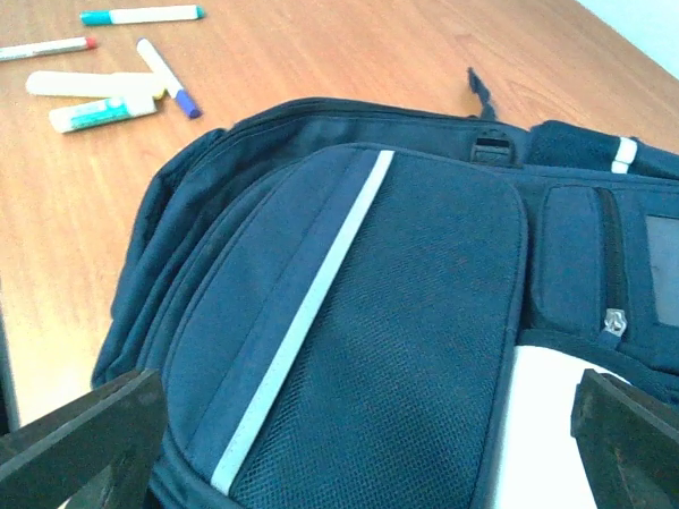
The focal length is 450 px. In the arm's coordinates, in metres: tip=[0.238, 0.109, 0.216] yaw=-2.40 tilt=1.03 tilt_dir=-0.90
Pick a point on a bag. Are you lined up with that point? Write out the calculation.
Bag: pixel (344, 269)
Going straight down, the gripper lands at: (337, 462)
Offset right in the image: about -0.001 m
Offset up in the image: about 0.097 m
Image right, in the arm's axes = (cos(yaw), sin(yaw)) = (cos(-2.40), sin(-2.40)) = (-0.737, -0.675)
Image up, in the arm's axes = (-sin(yaw), cos(yaw)) = (0.675, -0.737)
Move = offset right * image right + offset up * image up = -0.001 * (-0.737, -0.675) + 0.097 * (0.675, -0.737) = (0.066, -0.071) m
Target = tip + move = (0.238, 0.109) + (0.066, -0.071) = (0.304, 0.038) m
Length of the move = sqrt(0.066^2 + (-0.071)^2) = 0.097 m
Lined up (within 0.02 m)? 0.097 >= 0.02, so no
